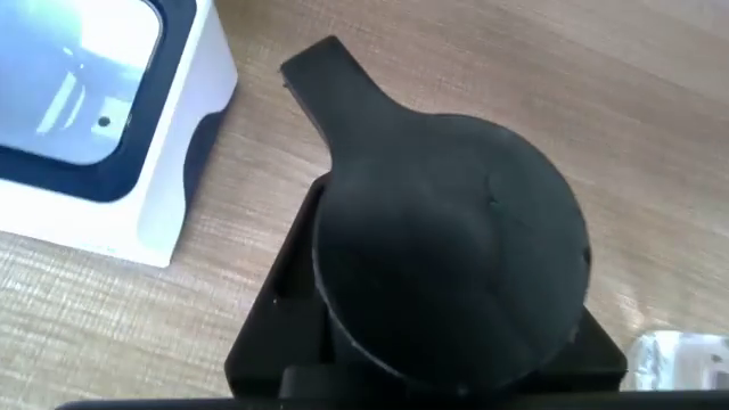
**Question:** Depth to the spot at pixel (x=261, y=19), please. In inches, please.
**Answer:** approx. 8.5 in

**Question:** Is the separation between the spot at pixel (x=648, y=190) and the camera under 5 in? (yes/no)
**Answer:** no

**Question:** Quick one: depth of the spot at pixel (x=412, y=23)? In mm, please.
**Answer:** approx. 233 mm

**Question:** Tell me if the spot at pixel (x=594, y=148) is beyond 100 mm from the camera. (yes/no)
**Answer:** yes

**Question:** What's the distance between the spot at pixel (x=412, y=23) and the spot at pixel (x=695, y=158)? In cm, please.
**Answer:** approx. 21.6 cm

